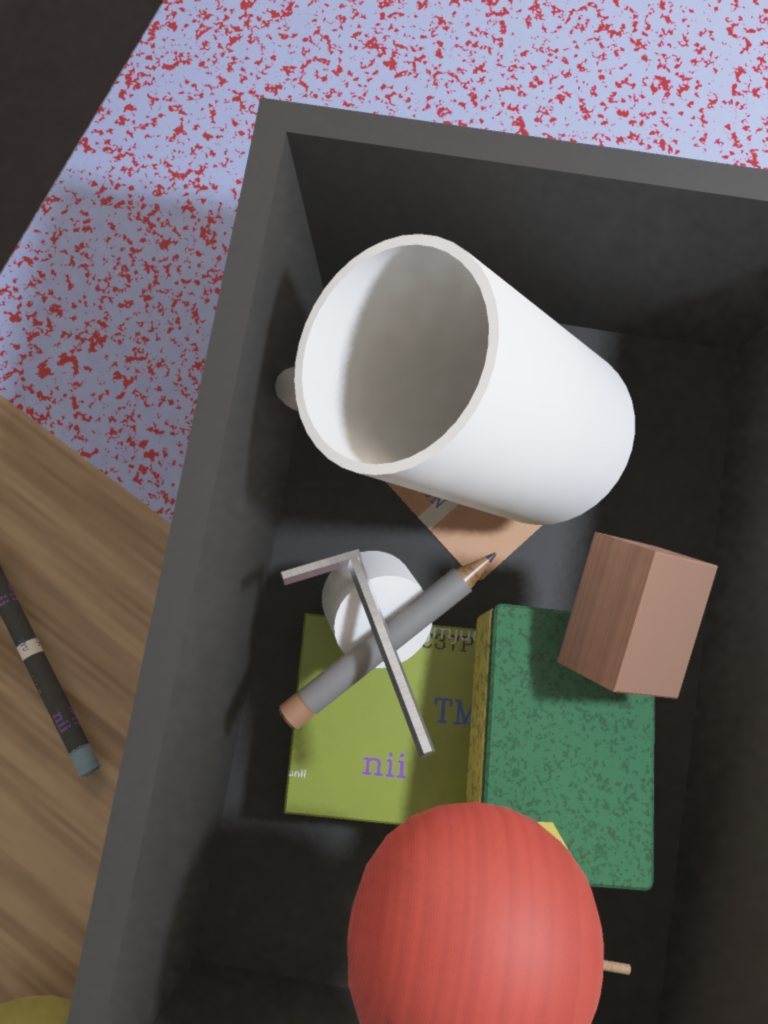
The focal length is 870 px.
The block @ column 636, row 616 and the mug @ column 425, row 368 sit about 11.7 centimeters from each other.
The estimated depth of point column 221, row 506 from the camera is 26.0 centimeters.
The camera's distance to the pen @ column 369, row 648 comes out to 29.0 centimeters.
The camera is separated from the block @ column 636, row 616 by 25.7 centimeters.
